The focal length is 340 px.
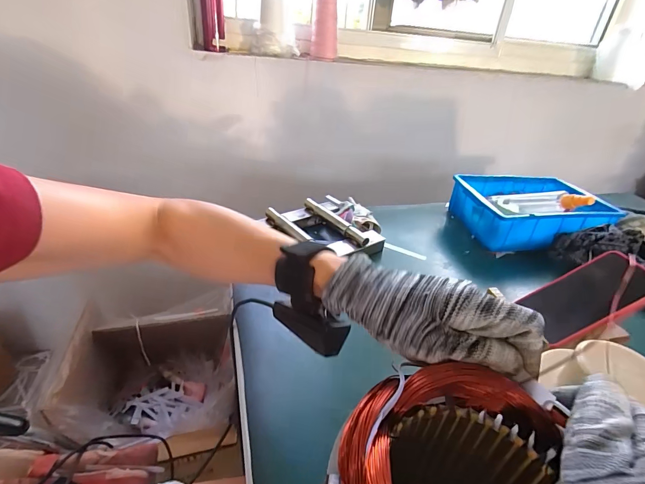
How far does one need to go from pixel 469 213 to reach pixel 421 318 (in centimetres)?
57.1

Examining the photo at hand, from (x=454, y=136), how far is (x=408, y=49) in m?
0.310

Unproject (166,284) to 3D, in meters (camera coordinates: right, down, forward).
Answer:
(-0.488, 0.132, 1.085)

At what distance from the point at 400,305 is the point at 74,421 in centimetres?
77.4

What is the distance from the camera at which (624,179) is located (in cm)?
143.0

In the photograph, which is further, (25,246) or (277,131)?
(277,131)

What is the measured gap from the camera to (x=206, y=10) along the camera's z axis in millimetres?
829

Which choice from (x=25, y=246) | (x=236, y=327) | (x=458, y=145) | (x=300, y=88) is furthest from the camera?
(x=458, y=145)

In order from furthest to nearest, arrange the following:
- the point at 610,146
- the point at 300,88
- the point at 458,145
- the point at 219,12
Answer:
the point at 610,146, the point at 458,145, the point at 300,88, the point at 219,12

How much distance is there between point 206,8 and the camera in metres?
0.829

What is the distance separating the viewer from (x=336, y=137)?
1.035 meters

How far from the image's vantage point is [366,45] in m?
1.003

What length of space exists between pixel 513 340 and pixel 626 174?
5.621 ft

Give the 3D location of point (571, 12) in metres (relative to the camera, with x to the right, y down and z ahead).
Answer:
(0.901, -0.828, 1.221)

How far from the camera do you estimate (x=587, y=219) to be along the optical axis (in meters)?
0.652

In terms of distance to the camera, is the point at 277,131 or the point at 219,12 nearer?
the point at 219,12

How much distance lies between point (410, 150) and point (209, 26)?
2.270 feet

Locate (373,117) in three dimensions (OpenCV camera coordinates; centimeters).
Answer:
(15.5, -37.3, 102.5)

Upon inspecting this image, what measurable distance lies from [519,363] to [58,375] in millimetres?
850

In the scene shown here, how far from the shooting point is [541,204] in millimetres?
612

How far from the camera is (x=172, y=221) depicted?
320 millimetres

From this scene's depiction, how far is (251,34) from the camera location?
2.910 feet

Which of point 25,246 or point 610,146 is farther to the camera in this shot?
point 610,146
